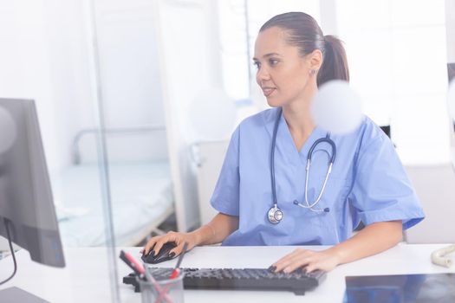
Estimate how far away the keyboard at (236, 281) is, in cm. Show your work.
Edges: (122, 277), (320, 283)
Actual size parallel to the image plane ≈ 32.5 cm
Size in the image = √((320 - 122)² + (283 - 277)²) = 198 px
Focal length ≈ 590 px
Distance = focal length × actual size / size in the image = 590 × 32.5 / 198 = 96.8 cm
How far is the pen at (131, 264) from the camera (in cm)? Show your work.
Edges: (120, 250), (145, 275)
Actual size parallel to the image plane ≈ 5.1 cm
Size in the image = √((145 - 120)² + (275 - 250)²) = 35 px
Distance = focal length × actual size / size in the image = 590 × 5.1 / 35 = 86.0 cm
